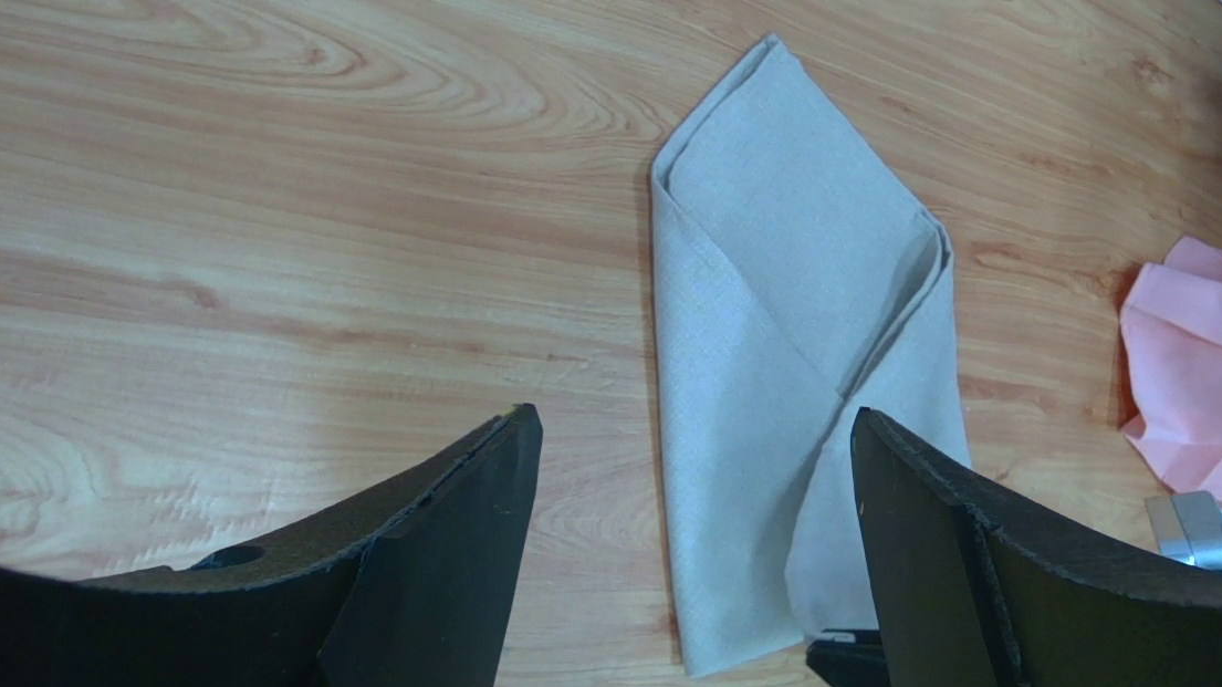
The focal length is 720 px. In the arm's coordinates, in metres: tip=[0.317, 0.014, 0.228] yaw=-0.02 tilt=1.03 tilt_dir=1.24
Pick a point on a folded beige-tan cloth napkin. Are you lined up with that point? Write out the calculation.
Folded beige-tan cloth napkin: at (760, 311)
Where the gripper would land if lowered vertically: (490, 403)
Gap right in the picture ≈ 0.149 m
Gap up in the picture ≈ 0.053 m
Picture right, in the arm's axes = (cos(yaw), sin(yaw)) = (cos(-0.02), sin(-0.02)) = (1.000, -0.020)
Picture up, in the arm's axes = (-sin(yaw), cos(yaw)) = (0.020, 1.000)
Move = gap right · picture right + gap up · picture up = 0.149 · (1.000, -0.020) + 0.053 · (0.020, 1.000) = (0.150, 0.050) m
New position = tip + move = (0.317, 0.014) + (0.150, 0.050) = (0.467, 0.064) m
Distance to move = √(0.150² + 0.050²) = 0.158 m
Lined up (within 0.02 m)? 0.158 ≥ 0.02, so no
